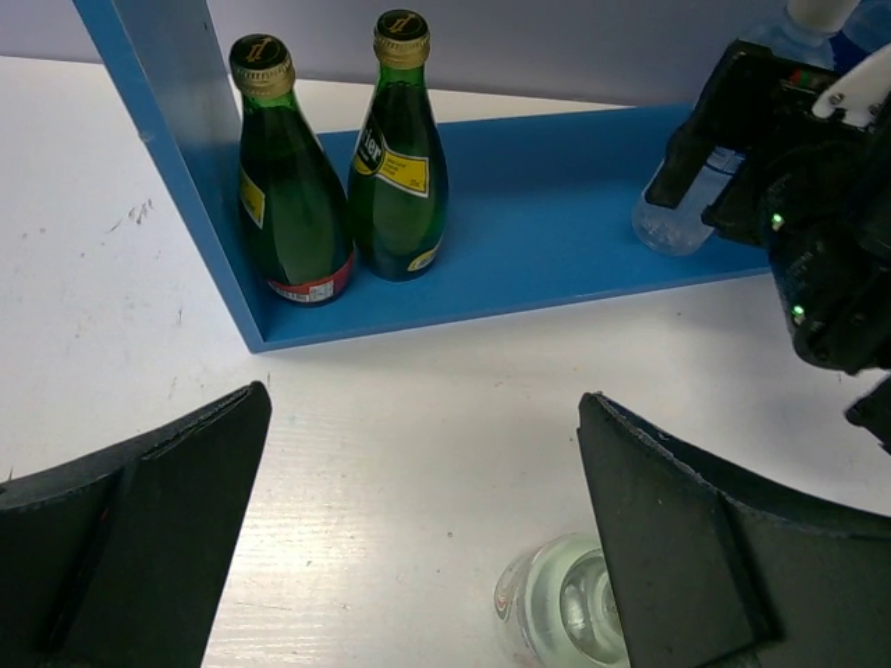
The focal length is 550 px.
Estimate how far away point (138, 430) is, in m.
0.359
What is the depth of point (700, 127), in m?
0.302
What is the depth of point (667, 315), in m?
0.439
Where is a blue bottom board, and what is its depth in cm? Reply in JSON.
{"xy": [546, 187], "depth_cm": 48.1}
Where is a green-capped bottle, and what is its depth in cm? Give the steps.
Pixel: (397, 170)
Edges: (357, 145), (440, 145)
Size in the image = 440 - 357 = 83 px
Actual size ≈ 5.0 cm
Distance = focal length · actual size / size in the image = 550 · 5.0 / 83 = 33.1 cm
